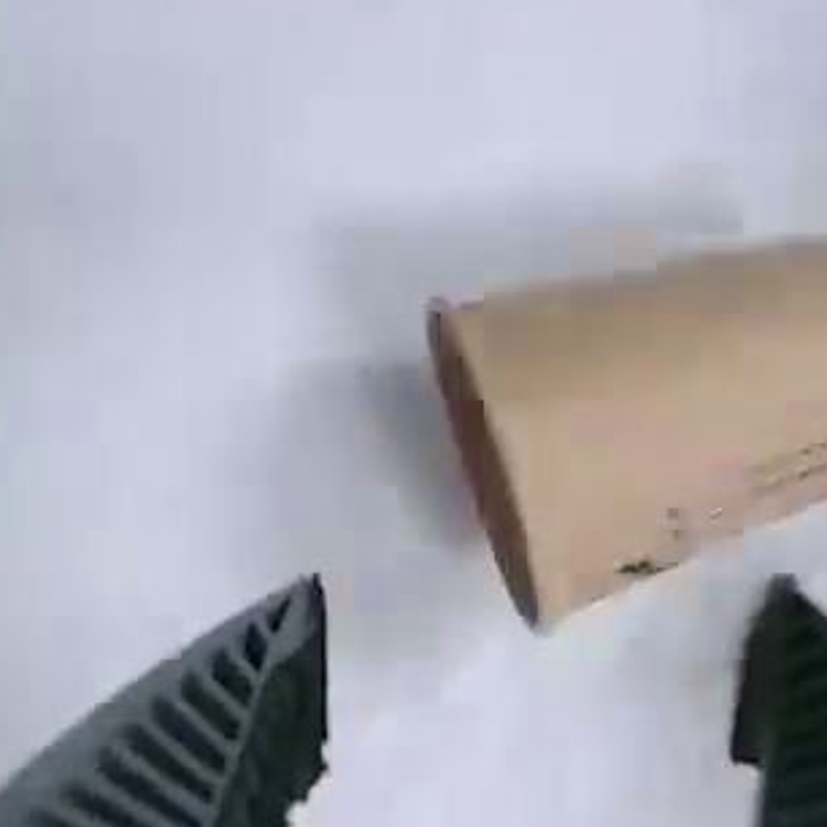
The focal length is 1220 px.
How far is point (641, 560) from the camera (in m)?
0.234
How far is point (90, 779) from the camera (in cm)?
9.9
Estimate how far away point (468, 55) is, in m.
0.318
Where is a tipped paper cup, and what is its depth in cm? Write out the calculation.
Location: (682, 414)
Edge pixels: (649, 268), (735, 533)
Size in the image = √((735 − 649)² + (533 − 268)²) = 279 px
Real size ≈ 5.8 cm
Distance = focal length × real size / size in the image = 1220 × 5.8 / 279 = 25.4 cm
